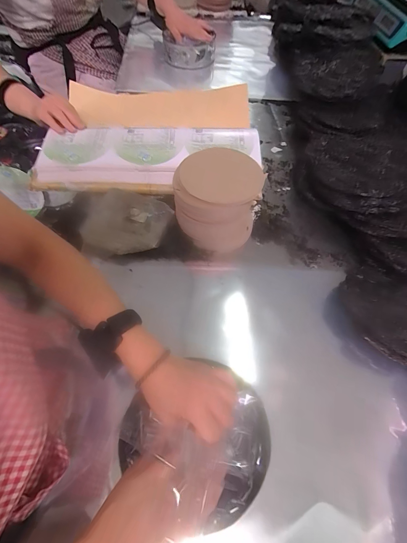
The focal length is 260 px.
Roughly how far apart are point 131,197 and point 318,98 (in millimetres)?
553

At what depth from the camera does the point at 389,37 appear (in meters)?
0.736

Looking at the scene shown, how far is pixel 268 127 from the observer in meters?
0.736

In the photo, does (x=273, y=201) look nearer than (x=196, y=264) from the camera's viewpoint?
No

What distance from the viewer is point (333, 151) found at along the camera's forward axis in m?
0.555

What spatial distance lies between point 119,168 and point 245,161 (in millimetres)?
277

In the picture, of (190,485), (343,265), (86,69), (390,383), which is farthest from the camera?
(86,69)

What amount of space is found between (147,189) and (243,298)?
0.315 metres

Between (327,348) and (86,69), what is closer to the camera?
(327,348)

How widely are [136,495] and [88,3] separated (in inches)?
45.03

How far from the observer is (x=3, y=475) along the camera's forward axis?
225mm

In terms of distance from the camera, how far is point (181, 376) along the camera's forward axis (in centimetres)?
30.9

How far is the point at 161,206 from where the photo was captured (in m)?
0.529

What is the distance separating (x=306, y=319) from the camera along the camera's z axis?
1.545 ft

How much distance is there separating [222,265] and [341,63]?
2.146 ft

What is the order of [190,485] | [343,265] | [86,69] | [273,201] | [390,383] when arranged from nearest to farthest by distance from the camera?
[190,485]
[390,383]
[343,265]
[273,201]
[86,69]

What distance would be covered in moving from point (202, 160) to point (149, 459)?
448mm

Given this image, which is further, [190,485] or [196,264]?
[196,264]

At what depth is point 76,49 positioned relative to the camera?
80.4 centimetres

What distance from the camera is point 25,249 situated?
0.289 meters

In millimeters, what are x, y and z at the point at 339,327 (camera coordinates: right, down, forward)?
(241, 99, 457)

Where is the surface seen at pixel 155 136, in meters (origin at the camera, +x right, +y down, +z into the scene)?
(-0.110, -0.306, 0.586)

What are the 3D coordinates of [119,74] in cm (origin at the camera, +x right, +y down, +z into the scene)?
(-28.3, -66.1, 86.5)
